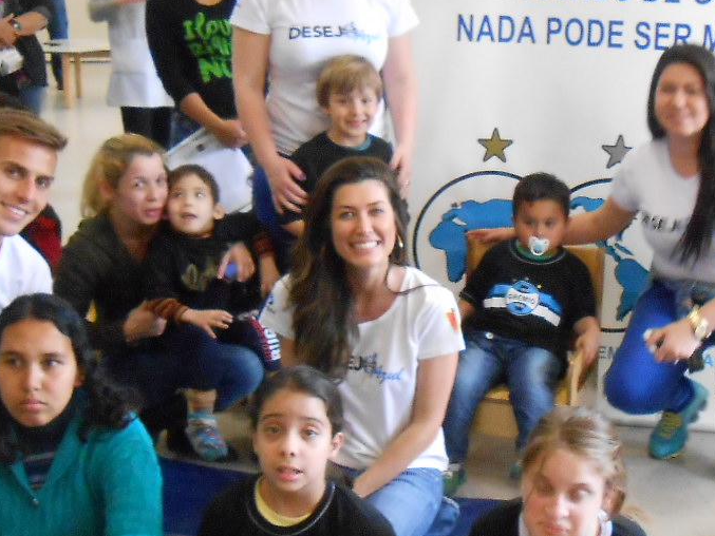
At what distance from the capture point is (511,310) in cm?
311

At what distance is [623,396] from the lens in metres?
3.04

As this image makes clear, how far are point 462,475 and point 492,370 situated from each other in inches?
11.0

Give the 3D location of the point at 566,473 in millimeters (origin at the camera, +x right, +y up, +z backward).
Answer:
(316, -310, -1813)

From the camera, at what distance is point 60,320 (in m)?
2.06

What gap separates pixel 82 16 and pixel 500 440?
40.0 feet

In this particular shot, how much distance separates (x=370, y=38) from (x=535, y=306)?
89 centimetres

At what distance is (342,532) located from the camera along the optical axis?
200 centimetres

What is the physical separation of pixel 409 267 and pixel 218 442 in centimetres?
86

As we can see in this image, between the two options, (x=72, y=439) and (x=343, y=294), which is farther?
(x=343, y=294)

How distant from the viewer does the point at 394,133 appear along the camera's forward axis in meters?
3.50

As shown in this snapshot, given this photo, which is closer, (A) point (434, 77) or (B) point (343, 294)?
(B) point (343, 294)

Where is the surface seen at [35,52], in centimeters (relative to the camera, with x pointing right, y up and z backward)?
(-132, 89, -519)

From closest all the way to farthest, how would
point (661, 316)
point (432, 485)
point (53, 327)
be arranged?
point (53, 327) → point (432, 485) → point (661, 316)

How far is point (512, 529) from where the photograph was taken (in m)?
1.95

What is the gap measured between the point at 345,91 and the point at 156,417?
1013 millimetres

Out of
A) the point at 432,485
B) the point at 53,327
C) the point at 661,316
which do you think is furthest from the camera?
the point at 661,316

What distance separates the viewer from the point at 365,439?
260 centimetres

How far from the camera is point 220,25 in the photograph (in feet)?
12.8

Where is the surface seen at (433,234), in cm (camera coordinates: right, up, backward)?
(22, 10, -356)

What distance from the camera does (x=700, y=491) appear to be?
10.1 ft

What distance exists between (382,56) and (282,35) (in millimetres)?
291

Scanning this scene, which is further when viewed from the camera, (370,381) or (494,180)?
(494,180)
